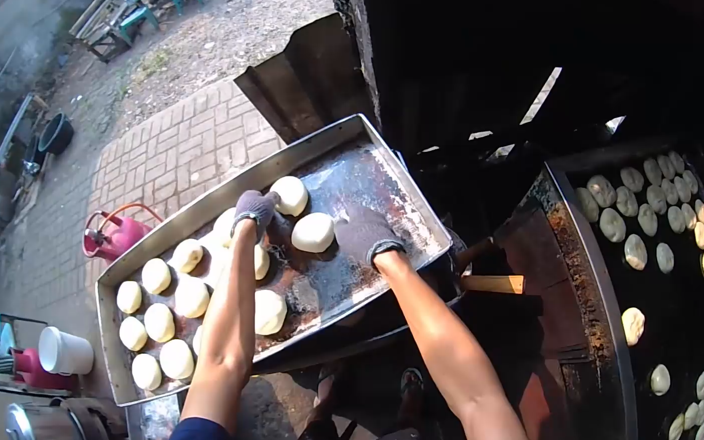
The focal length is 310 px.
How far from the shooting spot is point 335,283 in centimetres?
56.9

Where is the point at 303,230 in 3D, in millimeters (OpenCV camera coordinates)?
(-94, 20, 588)

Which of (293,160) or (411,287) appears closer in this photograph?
(411,287)

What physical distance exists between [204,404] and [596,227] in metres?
0.919

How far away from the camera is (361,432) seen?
3.829 ft

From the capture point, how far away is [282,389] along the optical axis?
125.4cm

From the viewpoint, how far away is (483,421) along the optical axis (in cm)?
26.8

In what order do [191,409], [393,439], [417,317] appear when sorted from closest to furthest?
[191,409] → [417,317] → [393,439]

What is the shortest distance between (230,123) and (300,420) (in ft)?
6.270

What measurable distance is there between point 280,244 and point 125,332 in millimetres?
469

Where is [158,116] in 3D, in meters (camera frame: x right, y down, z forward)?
(-1.683, -0.943, 2.218)

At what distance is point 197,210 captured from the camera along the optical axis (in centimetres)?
65.3

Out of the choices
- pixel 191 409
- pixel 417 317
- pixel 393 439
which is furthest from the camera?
pixel 393 439

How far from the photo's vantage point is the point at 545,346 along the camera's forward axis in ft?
2.187

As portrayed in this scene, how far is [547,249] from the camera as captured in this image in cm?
62.0

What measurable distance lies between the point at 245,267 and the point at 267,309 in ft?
0.399

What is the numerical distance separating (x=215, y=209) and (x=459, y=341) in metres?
0.581

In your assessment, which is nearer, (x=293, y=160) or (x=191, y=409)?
(x=191, y=409)

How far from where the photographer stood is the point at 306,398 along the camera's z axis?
121.6 cm

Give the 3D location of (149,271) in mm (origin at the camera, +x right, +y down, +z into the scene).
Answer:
(-493, 119, 627)

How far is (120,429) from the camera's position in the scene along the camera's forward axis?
3.413 ft

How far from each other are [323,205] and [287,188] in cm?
8.3
